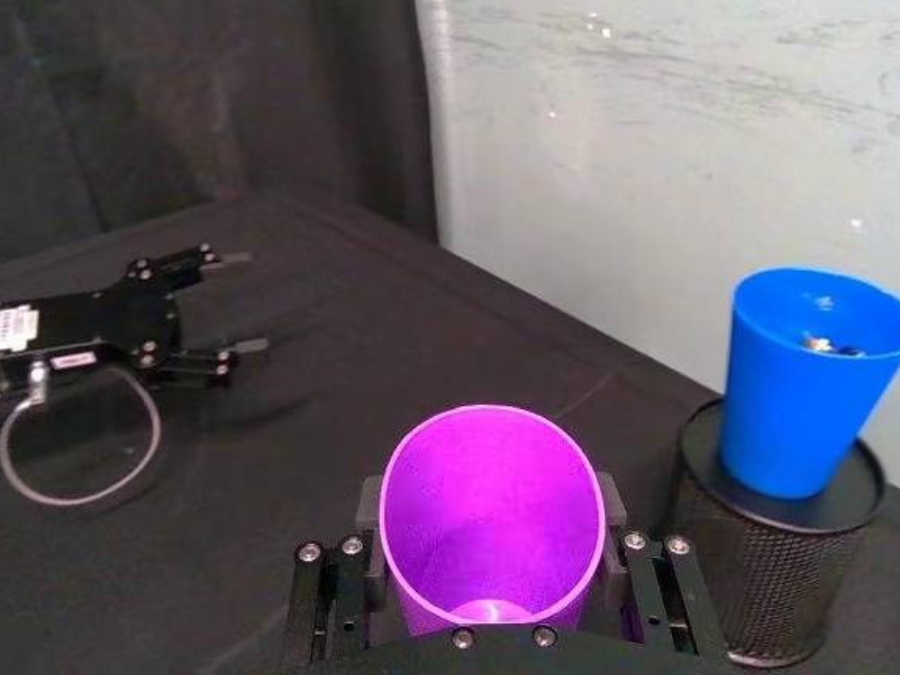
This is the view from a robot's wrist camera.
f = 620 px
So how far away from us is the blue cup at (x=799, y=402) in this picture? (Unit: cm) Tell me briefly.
Somewhere near 22.1 cm.
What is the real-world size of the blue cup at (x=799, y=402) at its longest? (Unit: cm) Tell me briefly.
Best guess, 9.1 cm.
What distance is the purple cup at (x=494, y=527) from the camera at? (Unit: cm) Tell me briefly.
Approximately 17.3 cm.
